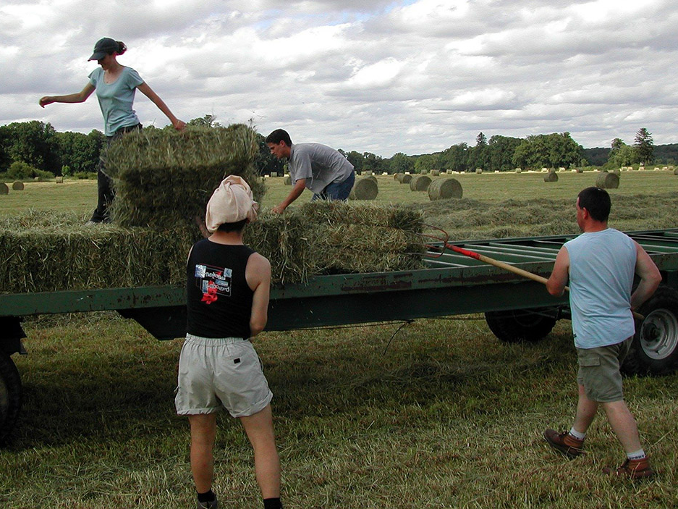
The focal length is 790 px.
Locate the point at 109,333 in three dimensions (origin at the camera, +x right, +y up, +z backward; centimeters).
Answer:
(-244, -84, -840)

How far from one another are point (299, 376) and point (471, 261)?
5.54 feet

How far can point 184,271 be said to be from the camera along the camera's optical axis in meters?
4.96

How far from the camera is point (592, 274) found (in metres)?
4.33

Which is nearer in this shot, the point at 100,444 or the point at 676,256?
the point at 100,444

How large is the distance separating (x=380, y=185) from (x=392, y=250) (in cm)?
3183

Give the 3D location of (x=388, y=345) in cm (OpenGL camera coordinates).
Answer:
(48, -87, -753)

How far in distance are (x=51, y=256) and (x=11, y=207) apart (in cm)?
2187

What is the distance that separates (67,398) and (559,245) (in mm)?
4998

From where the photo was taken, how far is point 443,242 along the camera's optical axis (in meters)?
5.85

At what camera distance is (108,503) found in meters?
4.02

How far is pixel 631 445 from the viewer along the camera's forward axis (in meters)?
4.21

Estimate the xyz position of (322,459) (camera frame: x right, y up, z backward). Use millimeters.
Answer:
(-97, -1195, -4617)

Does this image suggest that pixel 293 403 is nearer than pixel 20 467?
No

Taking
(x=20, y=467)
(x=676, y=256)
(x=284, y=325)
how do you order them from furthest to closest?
(x=676, y=256), (x=284, y=325), (x=20, y=467)

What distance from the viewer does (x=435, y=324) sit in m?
8.72

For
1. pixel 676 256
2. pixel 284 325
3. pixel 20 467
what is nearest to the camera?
pixel 20 467

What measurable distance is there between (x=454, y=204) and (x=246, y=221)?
1717 centimetres

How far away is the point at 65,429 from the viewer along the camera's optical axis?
524 centimetres

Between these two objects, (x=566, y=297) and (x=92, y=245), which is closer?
(x=92, y=245)

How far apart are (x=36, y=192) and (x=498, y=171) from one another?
4910cm

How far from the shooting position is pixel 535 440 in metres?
4.81

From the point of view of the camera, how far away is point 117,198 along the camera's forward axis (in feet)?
16.5
